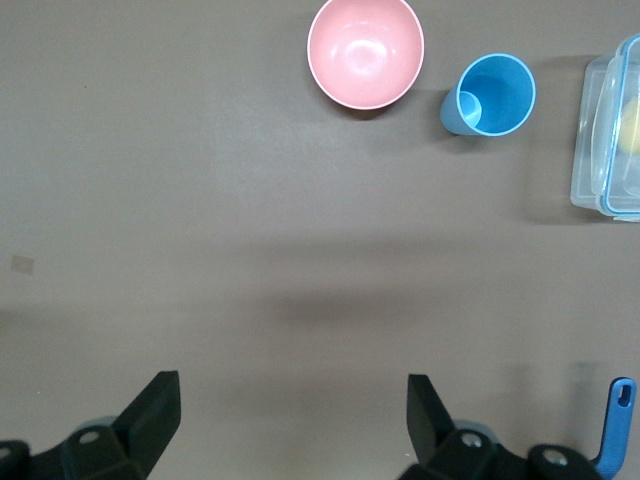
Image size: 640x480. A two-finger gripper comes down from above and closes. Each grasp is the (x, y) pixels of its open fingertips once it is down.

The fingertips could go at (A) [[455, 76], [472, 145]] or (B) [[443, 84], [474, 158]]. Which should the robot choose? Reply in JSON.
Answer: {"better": "A", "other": "off_balance"}

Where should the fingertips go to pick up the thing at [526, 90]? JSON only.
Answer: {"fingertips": [[449, 78], [476, 144]]}

